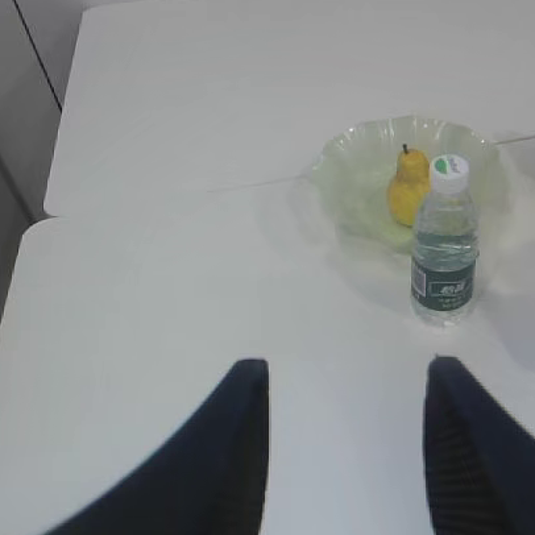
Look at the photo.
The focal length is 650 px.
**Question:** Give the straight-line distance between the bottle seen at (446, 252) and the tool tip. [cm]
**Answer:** 44.5 cm

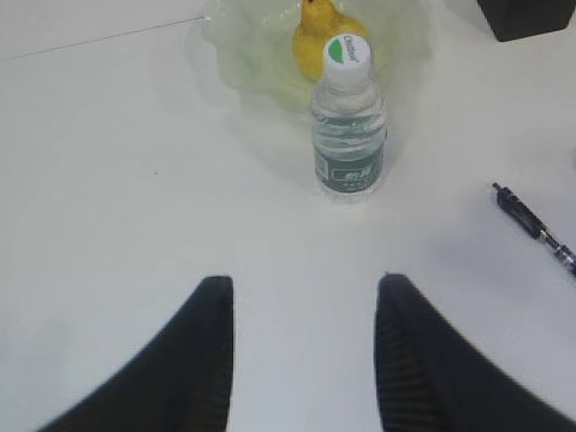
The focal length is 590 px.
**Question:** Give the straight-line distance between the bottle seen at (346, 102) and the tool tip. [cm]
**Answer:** 30.0 cm

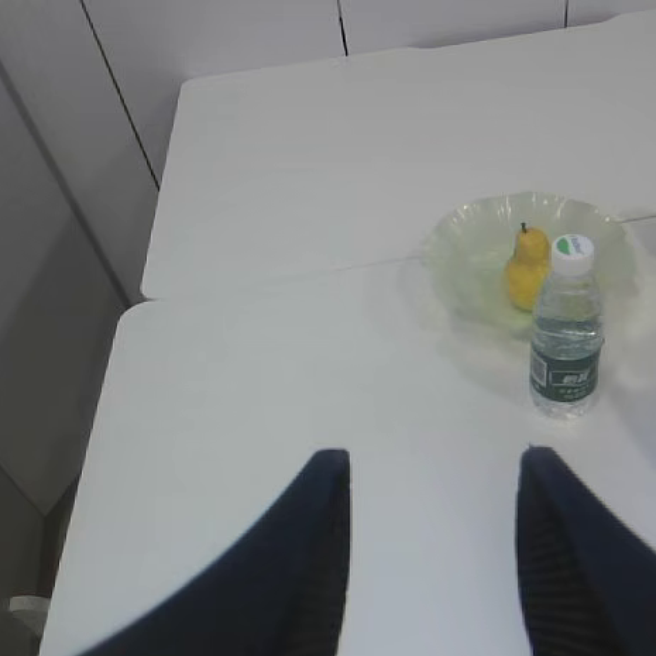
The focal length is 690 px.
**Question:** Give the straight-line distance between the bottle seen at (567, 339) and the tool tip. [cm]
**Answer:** 44.7 cm

